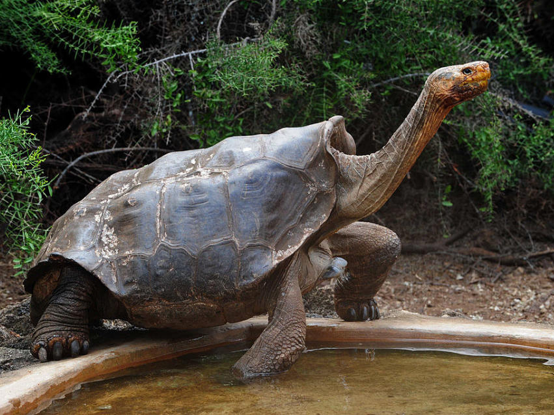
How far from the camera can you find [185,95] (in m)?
5.46

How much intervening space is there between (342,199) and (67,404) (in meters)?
1.74

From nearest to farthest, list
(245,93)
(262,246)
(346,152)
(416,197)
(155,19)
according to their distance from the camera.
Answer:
(262,246) < (346,152) < (245,93) < (155,19) < (416,197)

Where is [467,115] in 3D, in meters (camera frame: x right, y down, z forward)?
(1.69, -0.82, 5.37)

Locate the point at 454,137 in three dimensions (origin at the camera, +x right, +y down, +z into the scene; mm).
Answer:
(1745, -690, 5965)

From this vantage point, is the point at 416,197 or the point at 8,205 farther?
the point at 416,197

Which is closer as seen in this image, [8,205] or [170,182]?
[170,182]

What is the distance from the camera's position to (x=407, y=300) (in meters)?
5.57

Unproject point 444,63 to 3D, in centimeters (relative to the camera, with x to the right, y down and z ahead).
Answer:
(145, -124, 521)

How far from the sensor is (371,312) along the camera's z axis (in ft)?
13.2

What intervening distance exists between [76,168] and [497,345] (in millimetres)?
3781

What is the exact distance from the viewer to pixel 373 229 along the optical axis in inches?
156

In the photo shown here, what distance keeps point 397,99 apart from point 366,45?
87 cm

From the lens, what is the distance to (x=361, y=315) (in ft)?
13.1

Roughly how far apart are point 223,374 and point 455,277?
3.65 meters

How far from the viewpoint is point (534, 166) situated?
6.15 m

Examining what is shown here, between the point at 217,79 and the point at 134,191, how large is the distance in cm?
147

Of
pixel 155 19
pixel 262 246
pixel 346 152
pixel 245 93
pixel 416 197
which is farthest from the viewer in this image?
pixel 416 197

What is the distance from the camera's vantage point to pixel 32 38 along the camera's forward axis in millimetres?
5070

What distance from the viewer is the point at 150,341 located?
11.5 ft

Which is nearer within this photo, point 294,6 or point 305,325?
point 305,325

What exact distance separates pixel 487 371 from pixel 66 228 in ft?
7.74

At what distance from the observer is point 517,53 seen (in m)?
6.98
